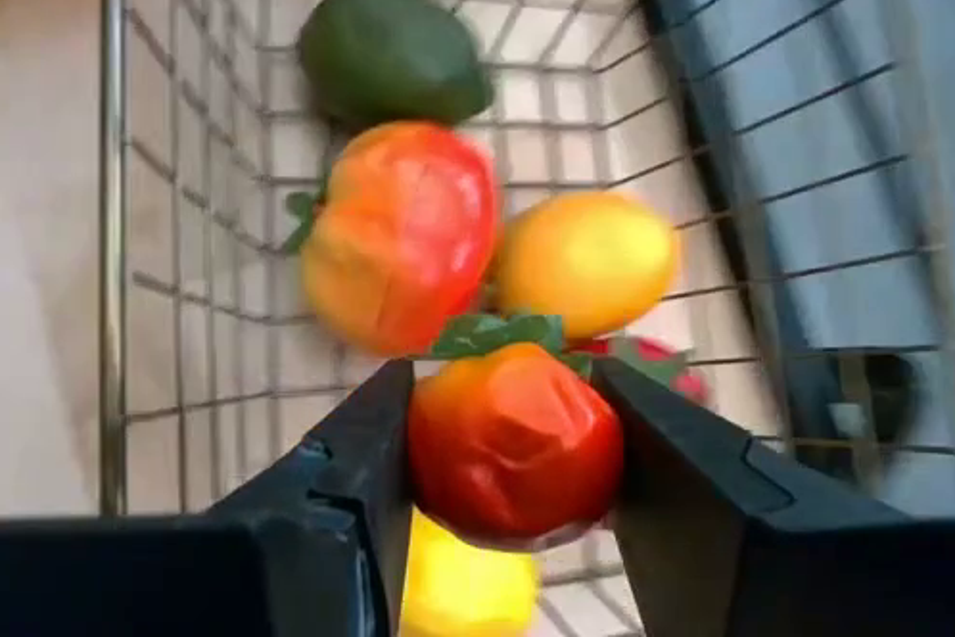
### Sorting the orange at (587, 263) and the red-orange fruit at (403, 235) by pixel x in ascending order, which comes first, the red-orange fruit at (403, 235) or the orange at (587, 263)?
the red-orange fruit

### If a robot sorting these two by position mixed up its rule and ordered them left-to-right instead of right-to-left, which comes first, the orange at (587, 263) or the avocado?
the avocado

